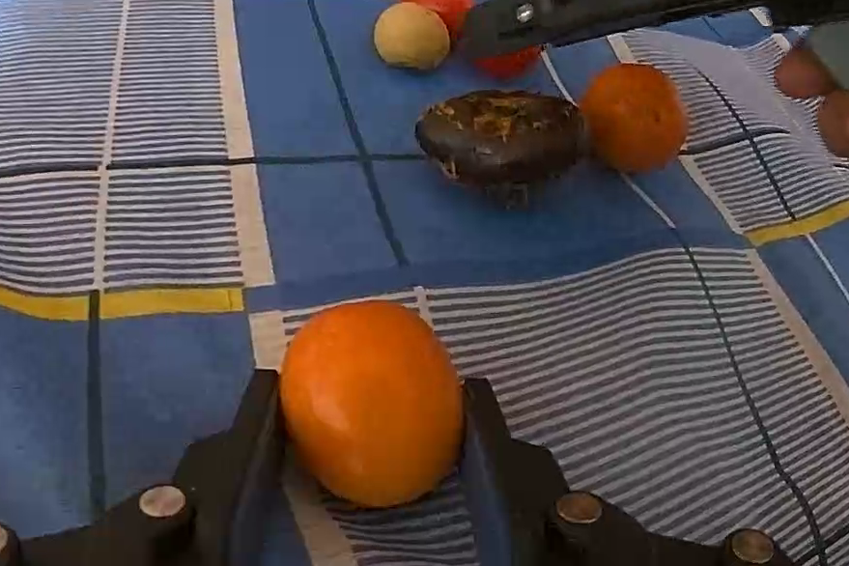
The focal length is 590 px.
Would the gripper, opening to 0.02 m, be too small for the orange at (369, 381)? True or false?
true
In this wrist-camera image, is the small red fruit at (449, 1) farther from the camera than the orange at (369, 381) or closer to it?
farther
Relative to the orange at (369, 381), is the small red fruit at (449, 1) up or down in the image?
up
